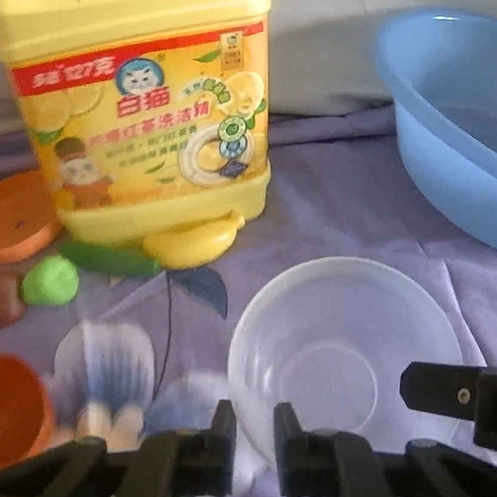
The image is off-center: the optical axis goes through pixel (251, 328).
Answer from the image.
(1) Camera-frame coordinates of the green ball (x right, y down, z forward), in mm?
Solution: (-130, -10, 266)
(2) Could you estimate the x, y, z coordinates of the toy banana relative to the camera? I'd like them in mm, and the axes are x right, y down, z forward.
Solution: (-38, -43, 290)
(3) Determine the 3D coordinates of the big yellow detergent jug in the camera frame, defined as x right, y down, z forward, and express them in mm.
Solution: (-59, -113, 214)
(4) Compute the position of the green pepper relative to the camera in mm. Axis convention: x right, y down, z forward.
Solution: (-96, -30, 291)
